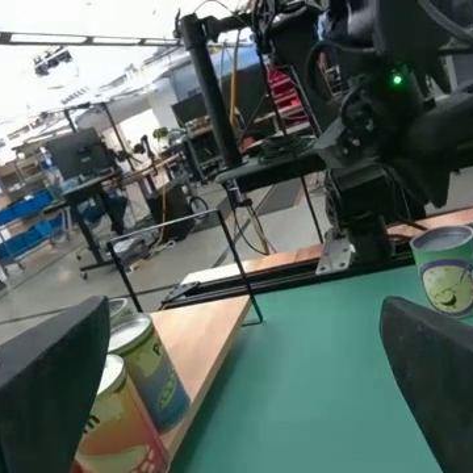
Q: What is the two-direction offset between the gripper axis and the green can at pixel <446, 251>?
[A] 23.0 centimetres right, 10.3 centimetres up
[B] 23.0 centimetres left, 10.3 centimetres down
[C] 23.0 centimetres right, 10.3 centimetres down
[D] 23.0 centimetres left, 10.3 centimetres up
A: C
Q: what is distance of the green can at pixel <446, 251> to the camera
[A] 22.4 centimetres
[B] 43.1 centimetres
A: B
